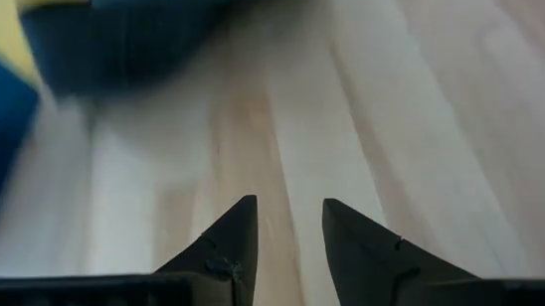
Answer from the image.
> How far back from the lens is the spot at pixel 302,117, in inches?
7.2
> How far back from the lens is the spot at pixel 92,185, in inches?
8.6
> How far back from the lens is the spot at pixel 216,286, in inches?
1.9
